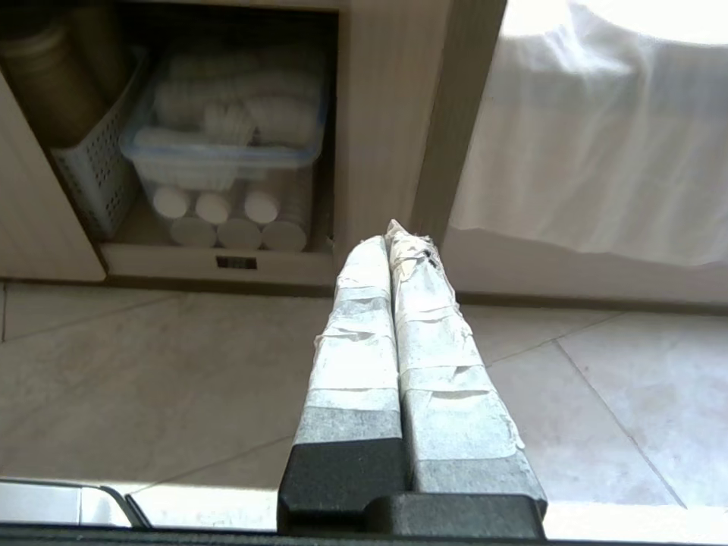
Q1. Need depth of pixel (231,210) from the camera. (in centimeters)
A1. Roughly 78.2 cm from the viewpoint.

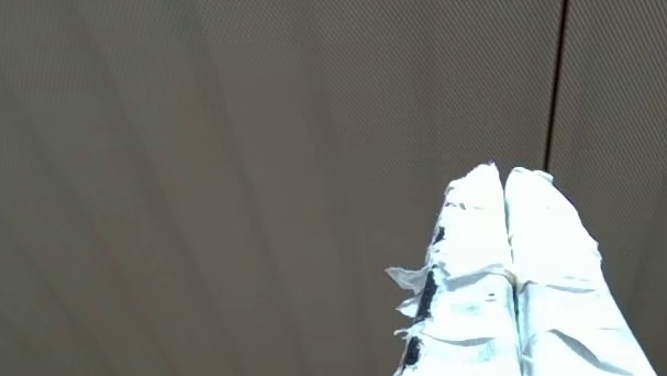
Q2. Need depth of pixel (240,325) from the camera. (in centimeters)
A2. Roughly 44.6 cm from the viewpoint.

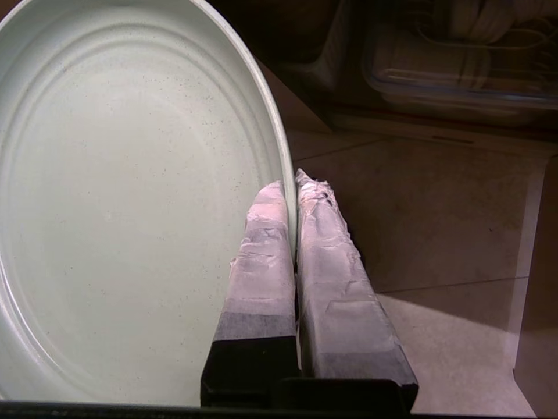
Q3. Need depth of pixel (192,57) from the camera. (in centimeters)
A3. Roughly 15.8 cm from the viewpoint.

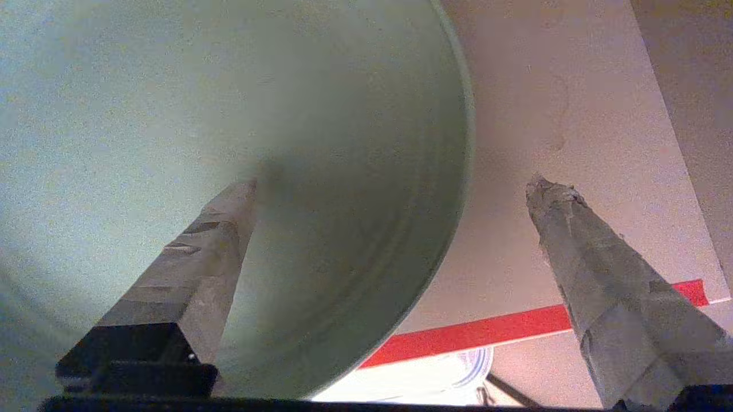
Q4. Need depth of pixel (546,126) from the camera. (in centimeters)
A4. Roughly 15.0 cm from the viewpoint.

